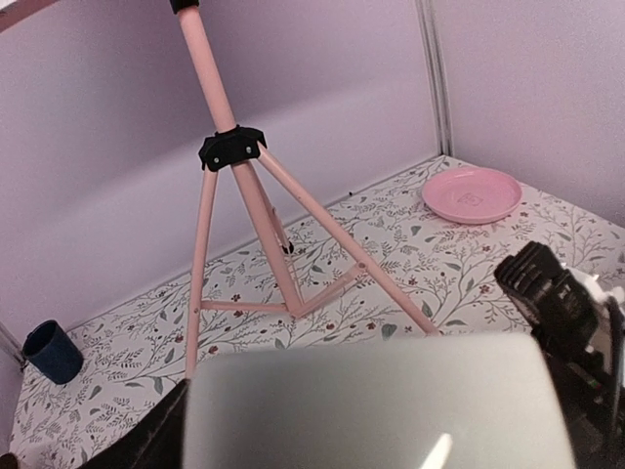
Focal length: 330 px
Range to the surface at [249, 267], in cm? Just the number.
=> 60.1
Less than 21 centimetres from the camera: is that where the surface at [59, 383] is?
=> No.
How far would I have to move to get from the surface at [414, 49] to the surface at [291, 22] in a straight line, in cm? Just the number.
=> 31.6
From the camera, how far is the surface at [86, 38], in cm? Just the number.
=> 41.6
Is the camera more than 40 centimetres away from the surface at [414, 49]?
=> Yes.
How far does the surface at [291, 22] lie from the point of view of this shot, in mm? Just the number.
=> 559
